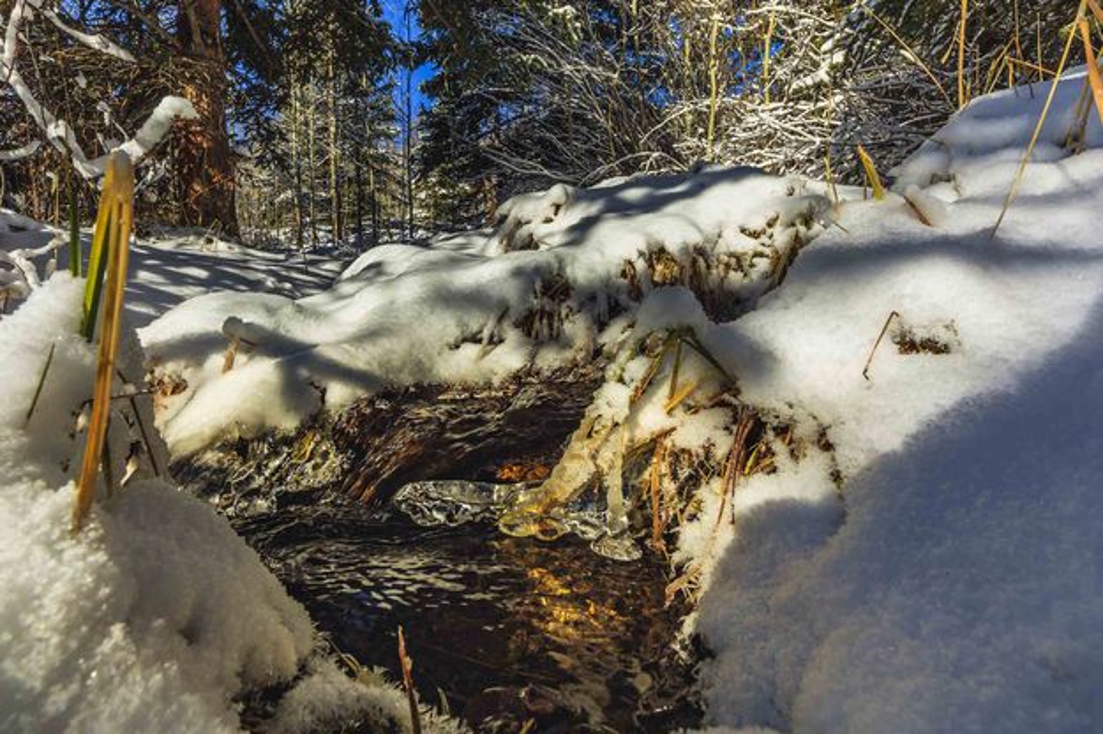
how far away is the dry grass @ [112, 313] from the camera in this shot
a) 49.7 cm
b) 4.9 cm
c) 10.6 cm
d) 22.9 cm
a) 49.7 cm
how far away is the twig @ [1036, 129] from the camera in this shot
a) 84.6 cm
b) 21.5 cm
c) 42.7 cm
a) 84.6 cm
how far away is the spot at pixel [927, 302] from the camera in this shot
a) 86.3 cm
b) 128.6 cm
a) 86.3 cm
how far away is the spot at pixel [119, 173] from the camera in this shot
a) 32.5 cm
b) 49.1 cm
b) 49.1 cm
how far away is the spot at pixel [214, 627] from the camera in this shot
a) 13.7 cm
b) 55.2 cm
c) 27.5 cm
b) 55.2 cm
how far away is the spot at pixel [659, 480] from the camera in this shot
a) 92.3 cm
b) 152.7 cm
a) 92.3 cm
